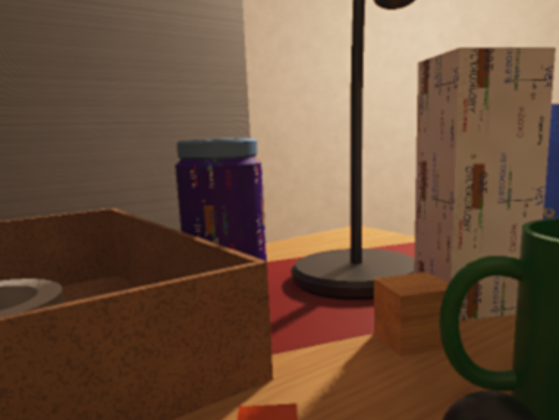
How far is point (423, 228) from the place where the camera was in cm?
40.4

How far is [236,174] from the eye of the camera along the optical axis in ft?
1.27

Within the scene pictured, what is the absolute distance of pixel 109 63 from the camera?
85.5cm

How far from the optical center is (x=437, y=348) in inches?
12.45

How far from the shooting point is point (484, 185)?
34.8cm

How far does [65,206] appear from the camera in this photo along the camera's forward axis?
83.6 cm

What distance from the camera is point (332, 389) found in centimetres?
27.5

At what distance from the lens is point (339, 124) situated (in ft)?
8.61

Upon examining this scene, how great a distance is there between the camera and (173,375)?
10.01 inches
